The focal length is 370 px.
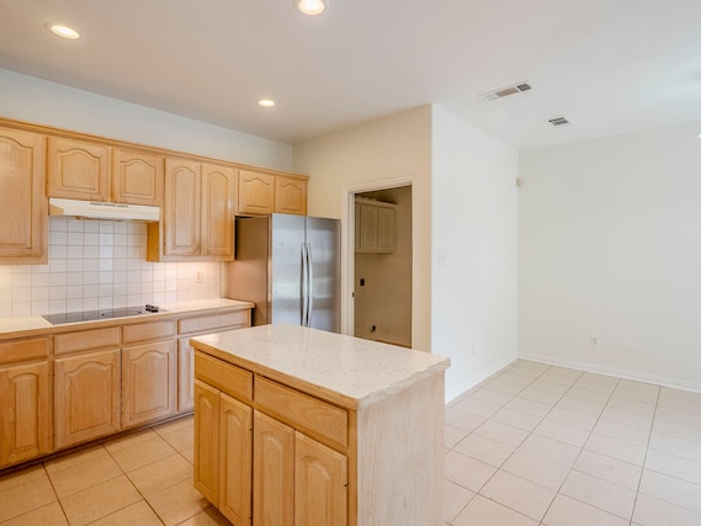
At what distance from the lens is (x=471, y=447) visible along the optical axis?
271cm

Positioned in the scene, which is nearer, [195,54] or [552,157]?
[195,54]

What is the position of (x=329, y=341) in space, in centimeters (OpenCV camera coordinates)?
(-12, 43, 201)

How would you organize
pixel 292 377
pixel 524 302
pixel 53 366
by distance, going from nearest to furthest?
pixel 292 377, pixel 53 366, pixel 524 302

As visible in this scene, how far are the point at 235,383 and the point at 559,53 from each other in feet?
9.31

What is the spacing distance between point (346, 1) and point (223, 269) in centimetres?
273

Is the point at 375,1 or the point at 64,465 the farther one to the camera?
the point at 64,465

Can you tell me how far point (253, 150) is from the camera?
13.8 ft

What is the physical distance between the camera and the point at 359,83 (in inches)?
113

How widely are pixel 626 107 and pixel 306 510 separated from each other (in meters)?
4.11

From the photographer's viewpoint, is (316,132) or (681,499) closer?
(681,499)

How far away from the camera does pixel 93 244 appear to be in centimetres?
300

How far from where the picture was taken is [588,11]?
80.7 inches

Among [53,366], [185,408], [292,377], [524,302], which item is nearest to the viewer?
[292,377]

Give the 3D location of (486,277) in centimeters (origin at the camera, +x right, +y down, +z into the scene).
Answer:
(153, 17, 422)

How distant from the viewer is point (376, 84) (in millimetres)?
2901

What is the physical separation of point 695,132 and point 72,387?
5989mm

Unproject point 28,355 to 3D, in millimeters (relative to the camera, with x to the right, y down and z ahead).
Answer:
(-2045, 587, 2294)

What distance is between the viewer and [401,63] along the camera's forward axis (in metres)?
2.59

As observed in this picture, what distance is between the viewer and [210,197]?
11.2 feet

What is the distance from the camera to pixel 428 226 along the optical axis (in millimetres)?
3333

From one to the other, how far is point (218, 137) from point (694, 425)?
506 centimetres

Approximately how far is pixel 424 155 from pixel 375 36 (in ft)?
4.14
